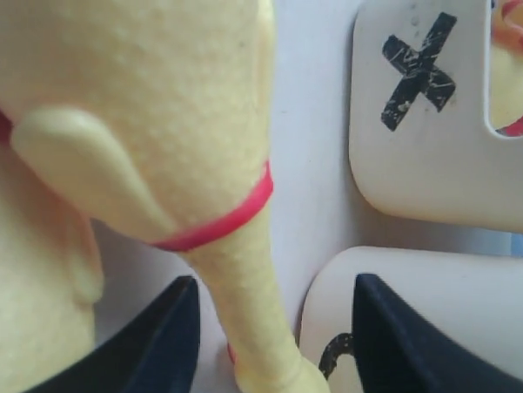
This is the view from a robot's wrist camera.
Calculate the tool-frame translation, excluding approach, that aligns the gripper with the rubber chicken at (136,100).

3.0 centimeters to the left, then 5.8 centimeters up

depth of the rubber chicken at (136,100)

Roughly 9.2 centimeters

